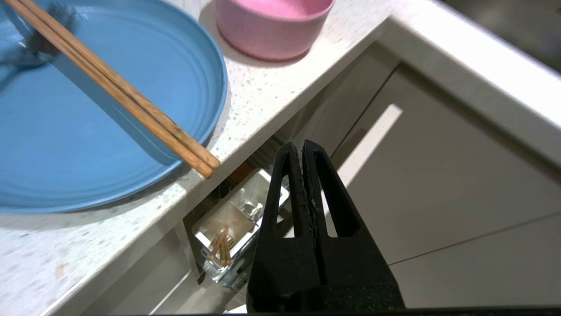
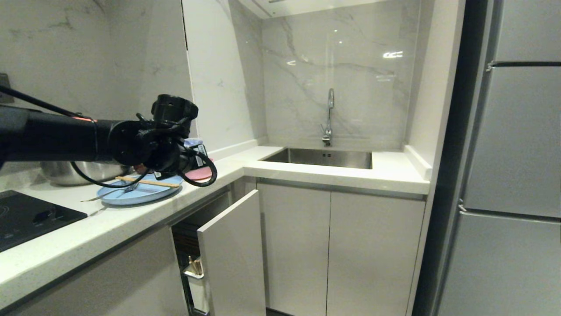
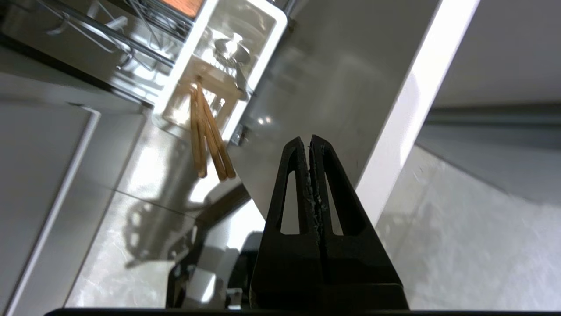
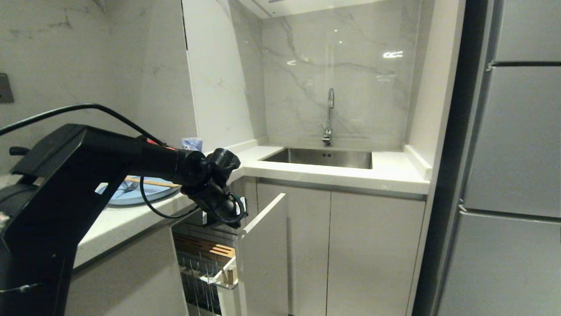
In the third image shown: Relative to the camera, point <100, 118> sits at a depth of 47.8 cm.
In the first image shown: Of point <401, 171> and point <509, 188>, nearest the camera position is point <509, 188>.
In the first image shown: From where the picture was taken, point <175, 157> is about 21.8 cm away.
